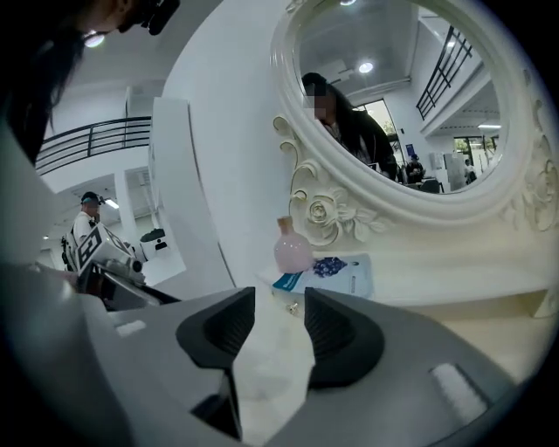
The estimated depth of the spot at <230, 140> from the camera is 18.4 inches.
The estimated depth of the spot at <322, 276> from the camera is 7.8 inches.
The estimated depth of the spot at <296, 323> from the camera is 8.5 inches.
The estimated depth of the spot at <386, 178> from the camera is 6.8 inches.
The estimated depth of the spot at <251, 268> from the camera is 25.3 inches.
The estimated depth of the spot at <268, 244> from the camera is 19.4 inches.
